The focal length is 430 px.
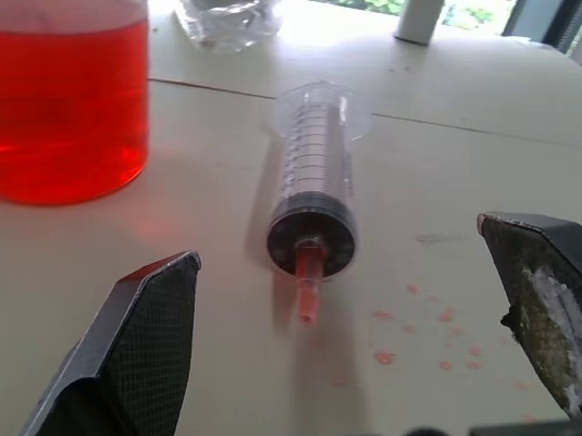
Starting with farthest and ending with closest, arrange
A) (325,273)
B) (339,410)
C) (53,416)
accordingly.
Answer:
(325,273)
(339,410)
(53,416)

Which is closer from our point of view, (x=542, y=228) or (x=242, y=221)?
(x=542, y=228)

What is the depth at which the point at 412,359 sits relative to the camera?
5.60 inches

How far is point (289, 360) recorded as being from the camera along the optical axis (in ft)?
0.443

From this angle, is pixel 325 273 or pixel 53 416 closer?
pixel 53 416

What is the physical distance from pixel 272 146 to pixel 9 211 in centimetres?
13.7

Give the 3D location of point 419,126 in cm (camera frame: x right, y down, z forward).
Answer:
(9.0, -6.4, 30.4)

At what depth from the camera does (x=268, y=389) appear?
0.125 m

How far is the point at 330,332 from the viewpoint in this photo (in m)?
0.147

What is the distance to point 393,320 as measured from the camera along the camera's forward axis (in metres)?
0.155

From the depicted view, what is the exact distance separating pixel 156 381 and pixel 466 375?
0.366 feet

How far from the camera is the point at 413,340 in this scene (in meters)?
0.149

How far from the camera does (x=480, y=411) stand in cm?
13.3

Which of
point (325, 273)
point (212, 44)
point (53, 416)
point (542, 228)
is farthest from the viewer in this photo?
point (212, 44)

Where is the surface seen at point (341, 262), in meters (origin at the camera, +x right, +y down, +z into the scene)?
(0.019, 0.017, 0.160)

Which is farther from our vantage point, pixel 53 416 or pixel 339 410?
pixel 339 410

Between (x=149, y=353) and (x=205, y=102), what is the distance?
0.232 m

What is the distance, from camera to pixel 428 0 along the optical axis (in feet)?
1.613

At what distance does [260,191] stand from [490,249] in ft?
0.428

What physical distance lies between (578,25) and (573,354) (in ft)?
3.328

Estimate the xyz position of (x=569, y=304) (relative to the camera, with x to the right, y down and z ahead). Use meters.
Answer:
(0.044, 0.014, 0.069)

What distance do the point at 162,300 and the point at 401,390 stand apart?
0.087m

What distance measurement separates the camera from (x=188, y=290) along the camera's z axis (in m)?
0.093
